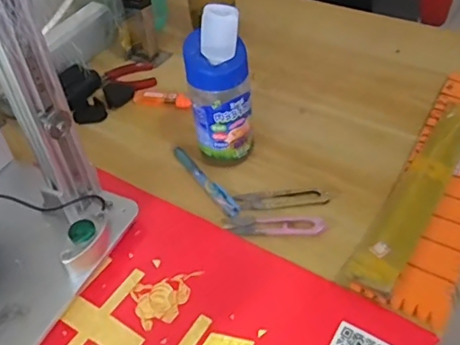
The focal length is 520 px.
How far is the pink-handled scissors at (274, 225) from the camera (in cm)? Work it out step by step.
Opposite edges: (223, 226), (326, 226)
Real span across the view ≈ 10.3 cm
Span in the image = 326 − 223 = 103 px
Distance = focal length × real span / span in the image = 520 × 10.3 / 103 = 52.0 cm
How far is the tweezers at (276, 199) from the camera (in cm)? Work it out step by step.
Opposite edges: (236, 203), (331, 197)
Real span across the view ≈ 9.8 cm
Span in the image = √((331 − 236)² + (203 − 197)²) = 95 px
Distance = focal length × real span / span in the image = 520 × 9.8 / 95 = 53.6 cm
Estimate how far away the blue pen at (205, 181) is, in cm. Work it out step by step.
Opposite edges: (175, 147), (237, 216)
Real span across the view ≈ 10.2 cm
Span in the image = √((237 − 175)² + (216 − 147)²) = 93 px
Distance = focal length × real span / span in the image = 520 × 10.2 / 93 = 57.0 cm
